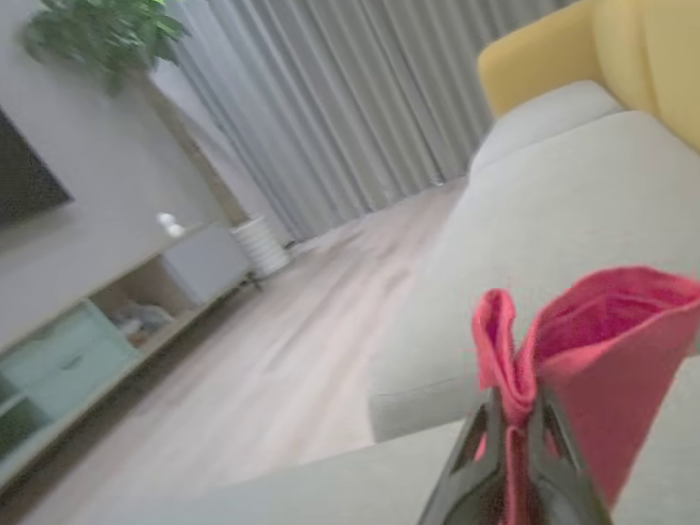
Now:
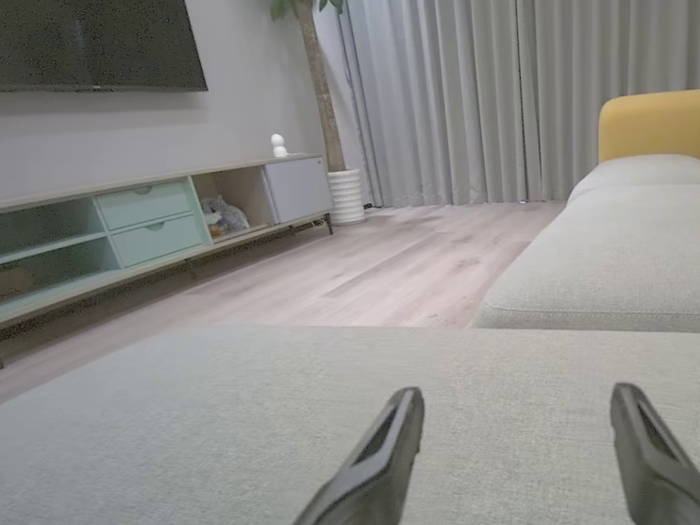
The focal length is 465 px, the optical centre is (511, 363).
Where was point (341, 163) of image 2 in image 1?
[242, 215]
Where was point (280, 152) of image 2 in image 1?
[174, 230]
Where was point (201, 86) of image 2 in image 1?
[64, 198]
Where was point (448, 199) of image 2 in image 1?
[366, 208]
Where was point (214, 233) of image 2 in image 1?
[138, 342]
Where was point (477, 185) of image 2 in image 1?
[389, 183]
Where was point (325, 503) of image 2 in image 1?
on the gripper
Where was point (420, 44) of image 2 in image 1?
[273, 62]
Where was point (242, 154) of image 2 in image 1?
[136, 248]
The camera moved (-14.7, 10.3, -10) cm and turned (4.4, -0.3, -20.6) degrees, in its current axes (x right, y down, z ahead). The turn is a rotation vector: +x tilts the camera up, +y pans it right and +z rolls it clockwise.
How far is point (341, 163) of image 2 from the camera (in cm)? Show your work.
Match in image 1: (242, 215)
Lens distortion: small
With the camera's turn undone = (242, 215) rotated by (-4.4, 0.3, 20.6) degrees = (314, 172)
Shift in x = 314 - 341 = -27 px
Pixels from centre = 314 - 511 = -197 px
Depth = (focal length × move right - pixels from centre × move ahead) / shift = (465 × (-14.7) - (-197) × (-10)) / (-27) = (-6835.5 - 1970) / (-27) = -8805.5 / (-27) = 326.1 cm
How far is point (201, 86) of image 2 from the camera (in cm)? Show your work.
Match in image 1: (64, 198)
Lens distortion: too large to triangulate
Estimated depth ≈ 231.5 cm
